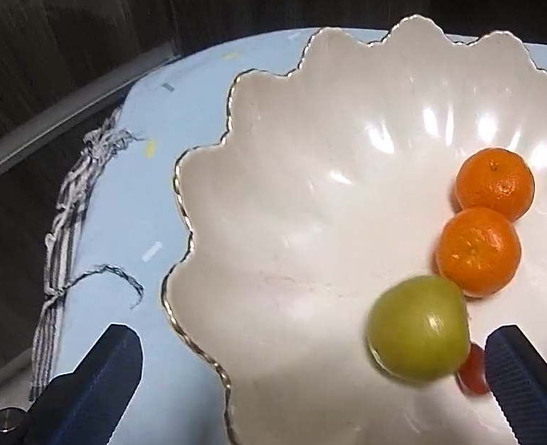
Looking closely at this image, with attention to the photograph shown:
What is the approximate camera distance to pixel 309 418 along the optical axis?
166 mm

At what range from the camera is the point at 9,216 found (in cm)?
44.2

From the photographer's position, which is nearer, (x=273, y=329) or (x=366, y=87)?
(x=273, y=329)

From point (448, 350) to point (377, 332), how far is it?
0.101ft

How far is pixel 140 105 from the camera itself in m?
0.308

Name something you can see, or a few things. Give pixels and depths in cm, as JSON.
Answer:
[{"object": "scalloped bowl", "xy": [318, 178], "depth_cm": 24.9}, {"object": "green fruit", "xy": [417, 327], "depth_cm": 16.4}]

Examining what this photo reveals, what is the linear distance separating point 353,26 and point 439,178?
432mm

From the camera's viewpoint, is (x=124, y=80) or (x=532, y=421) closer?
(x=532, y=421)

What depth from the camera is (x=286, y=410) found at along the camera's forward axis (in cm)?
16.2

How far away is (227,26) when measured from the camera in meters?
0.472

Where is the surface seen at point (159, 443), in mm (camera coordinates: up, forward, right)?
(-107, 190, -57)

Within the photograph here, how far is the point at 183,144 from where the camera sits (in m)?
0.284

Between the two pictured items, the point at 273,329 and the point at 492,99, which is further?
the point at 492,99

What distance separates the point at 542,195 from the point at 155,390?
25.4 centimetres

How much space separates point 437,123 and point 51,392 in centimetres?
25.7

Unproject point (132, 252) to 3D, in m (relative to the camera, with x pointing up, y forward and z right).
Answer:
(-0.018, 0.244, -0.081)

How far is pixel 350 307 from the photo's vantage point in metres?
0.218

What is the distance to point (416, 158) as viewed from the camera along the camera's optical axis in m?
0.263
